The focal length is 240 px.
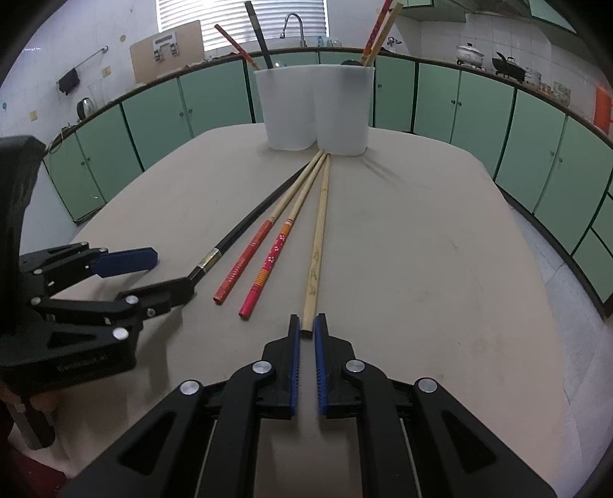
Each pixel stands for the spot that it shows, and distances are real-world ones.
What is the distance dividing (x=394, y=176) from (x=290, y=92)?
0.16 m

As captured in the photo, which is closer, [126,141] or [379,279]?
[379,279]

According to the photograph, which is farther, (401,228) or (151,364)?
(401,228)

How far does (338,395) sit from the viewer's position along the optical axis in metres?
0.07

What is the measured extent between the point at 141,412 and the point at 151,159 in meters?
1.75

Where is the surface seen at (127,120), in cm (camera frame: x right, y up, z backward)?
(-119.9, 93.7, -101.5)

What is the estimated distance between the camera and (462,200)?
0.670 feet

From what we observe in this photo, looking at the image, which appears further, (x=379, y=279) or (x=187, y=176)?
(x=187, y=176)

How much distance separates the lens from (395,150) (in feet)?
0.96

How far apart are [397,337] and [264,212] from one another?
149 mm

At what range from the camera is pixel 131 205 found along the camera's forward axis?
25.2 centimetres

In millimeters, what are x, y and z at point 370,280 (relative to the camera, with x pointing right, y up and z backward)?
(41, -12, -146)

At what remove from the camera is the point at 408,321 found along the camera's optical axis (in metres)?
0.12

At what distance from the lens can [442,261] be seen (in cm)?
15.1

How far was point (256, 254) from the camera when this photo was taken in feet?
0.55

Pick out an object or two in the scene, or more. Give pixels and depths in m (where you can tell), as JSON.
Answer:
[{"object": "table", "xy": [421, 267], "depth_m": 0.149}, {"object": "sink faucet", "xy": [302, 40]}, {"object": "blinds-covered window", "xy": [237, 18]}, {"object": "white holder", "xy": [309, 112], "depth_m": 0.258}, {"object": "plain wooden chopstick", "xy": [317, 255], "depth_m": 0.159}]

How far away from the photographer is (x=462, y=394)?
88 mm

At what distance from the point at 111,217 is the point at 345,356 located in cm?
34.1
